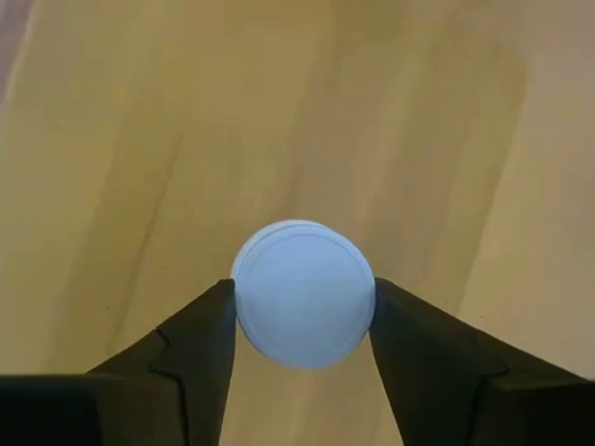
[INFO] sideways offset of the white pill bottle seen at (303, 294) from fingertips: 1 mm to the left
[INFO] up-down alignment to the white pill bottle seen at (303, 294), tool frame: 4 mm up
